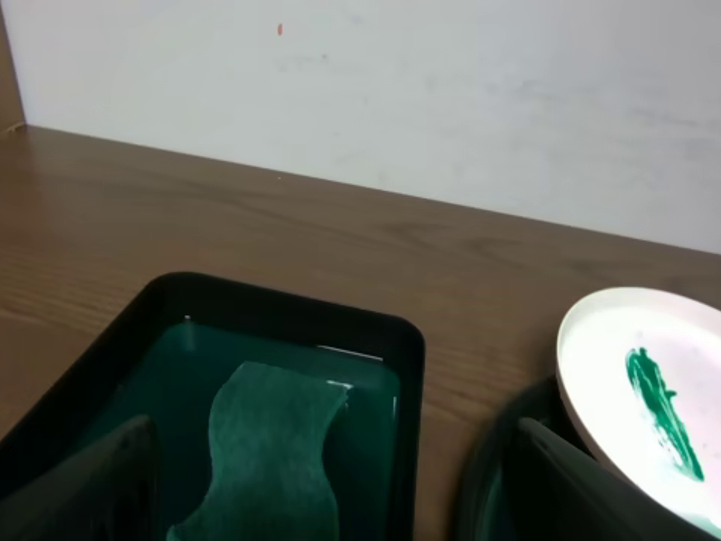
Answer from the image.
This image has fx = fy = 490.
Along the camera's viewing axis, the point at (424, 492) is 269mm out.
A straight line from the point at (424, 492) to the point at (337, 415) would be 63mm long.
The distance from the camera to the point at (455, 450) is 297mm.
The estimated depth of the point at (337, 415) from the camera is 278mm.
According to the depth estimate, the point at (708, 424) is 314mm from the camera.
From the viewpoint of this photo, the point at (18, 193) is 479mm away.
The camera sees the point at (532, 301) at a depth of 445mm.
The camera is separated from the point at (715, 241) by 583mm.
